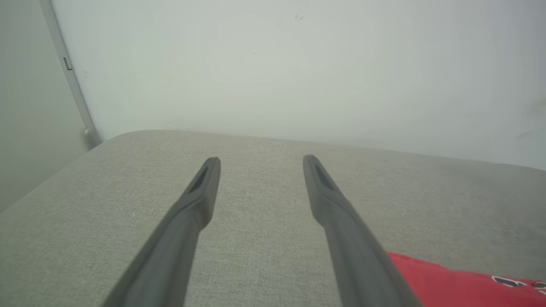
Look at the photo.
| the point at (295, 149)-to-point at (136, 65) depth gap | 7 inches |
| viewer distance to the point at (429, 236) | 10 inches |
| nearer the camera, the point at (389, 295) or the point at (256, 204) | The point at (389, 295) |
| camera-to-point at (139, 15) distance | 21 inches |
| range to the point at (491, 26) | 19 inches |
